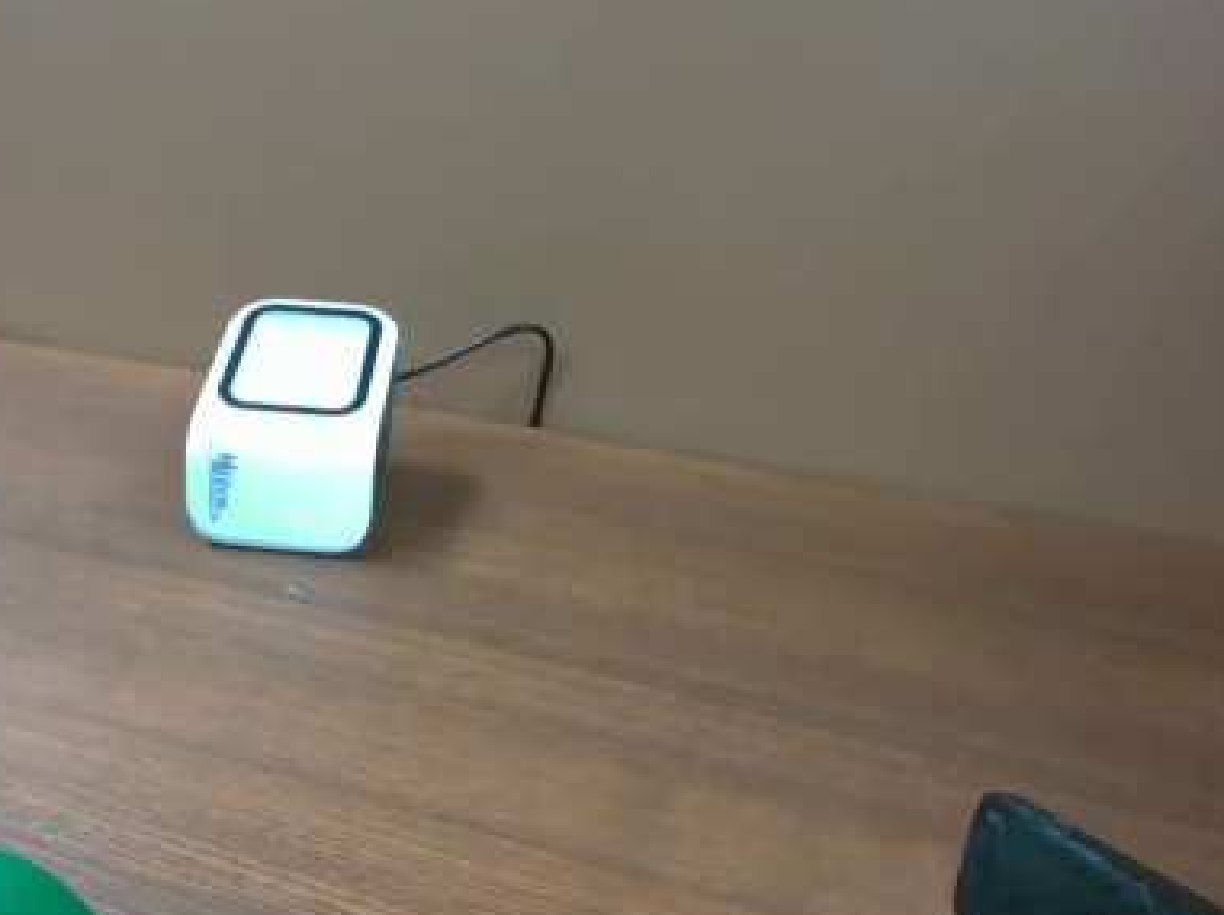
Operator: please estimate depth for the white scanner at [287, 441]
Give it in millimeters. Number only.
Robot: 480
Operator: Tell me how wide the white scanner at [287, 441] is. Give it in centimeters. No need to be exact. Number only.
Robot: 9
